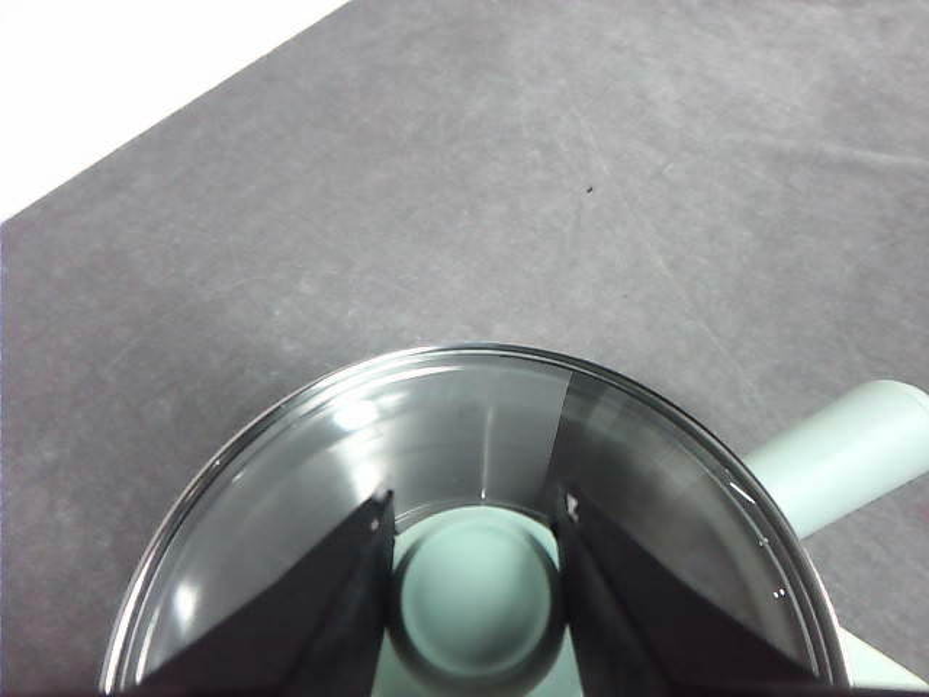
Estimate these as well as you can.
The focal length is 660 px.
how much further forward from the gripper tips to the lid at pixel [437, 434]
Around 6.7 cm forward.
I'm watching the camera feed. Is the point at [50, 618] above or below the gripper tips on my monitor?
In the image, the point at [50, 618] is below the gripper tips.
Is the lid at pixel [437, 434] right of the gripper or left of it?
My answer: left.
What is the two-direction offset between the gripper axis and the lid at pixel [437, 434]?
Shift 1.2 cm left and 2.0 cm down.
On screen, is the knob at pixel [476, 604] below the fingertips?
Yes.
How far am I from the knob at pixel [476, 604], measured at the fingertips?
About 1.9 cm straight-line.
